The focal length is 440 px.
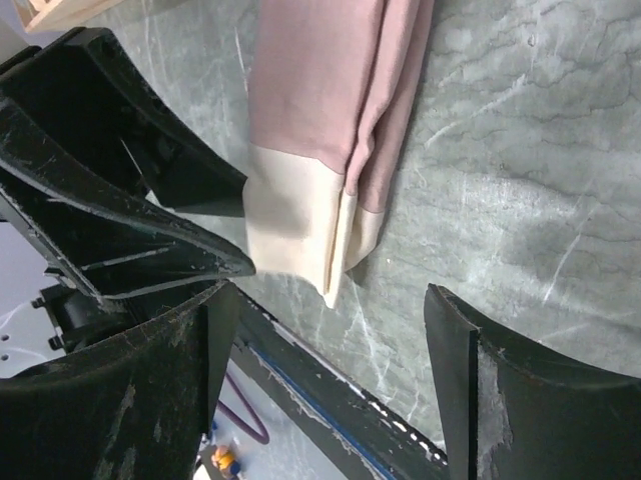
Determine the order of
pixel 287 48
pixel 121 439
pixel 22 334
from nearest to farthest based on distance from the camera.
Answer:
pixel 121 439 < pixel 287 48 < pixel 22 334

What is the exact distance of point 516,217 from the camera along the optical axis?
143 mm

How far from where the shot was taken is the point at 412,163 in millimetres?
173

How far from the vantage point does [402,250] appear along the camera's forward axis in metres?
0.20

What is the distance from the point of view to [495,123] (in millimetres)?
136

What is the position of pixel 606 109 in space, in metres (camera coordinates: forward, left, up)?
(0.108, -0.075, 0.034)

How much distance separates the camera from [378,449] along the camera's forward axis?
0.976 feet

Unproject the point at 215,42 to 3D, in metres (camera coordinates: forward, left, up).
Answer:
(0.271, 0.064, 0.122)

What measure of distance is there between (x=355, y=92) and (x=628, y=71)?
91 mm

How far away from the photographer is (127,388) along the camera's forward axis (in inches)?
3.06

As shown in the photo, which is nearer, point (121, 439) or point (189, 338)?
point (121, 439)

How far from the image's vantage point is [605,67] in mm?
105

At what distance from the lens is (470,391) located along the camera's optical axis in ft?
0.30

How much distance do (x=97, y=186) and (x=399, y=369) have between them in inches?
6.82

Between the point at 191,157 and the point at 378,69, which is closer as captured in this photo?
the point at 378,69

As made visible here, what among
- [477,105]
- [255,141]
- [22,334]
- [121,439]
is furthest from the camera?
[22,334]

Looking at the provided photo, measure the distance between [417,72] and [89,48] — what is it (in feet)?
0.47

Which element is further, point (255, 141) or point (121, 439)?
point (255, 141)

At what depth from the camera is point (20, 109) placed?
0.17 metres

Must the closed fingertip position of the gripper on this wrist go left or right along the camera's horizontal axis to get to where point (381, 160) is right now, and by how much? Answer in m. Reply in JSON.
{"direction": "right", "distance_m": 0.021}

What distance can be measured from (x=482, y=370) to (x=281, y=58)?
0.16m

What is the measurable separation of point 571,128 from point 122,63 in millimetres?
195

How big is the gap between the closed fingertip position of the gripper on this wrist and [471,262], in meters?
0.06

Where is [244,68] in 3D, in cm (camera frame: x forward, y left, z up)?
(25.3, 4.3, 9.9)

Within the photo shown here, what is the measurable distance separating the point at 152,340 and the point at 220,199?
0.501 ft

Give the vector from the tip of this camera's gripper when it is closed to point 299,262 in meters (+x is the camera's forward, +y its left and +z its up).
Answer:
(0.089, 0.015, 0.006)

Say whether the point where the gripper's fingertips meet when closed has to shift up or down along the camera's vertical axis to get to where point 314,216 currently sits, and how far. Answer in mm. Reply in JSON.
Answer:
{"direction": "up", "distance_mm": 30}
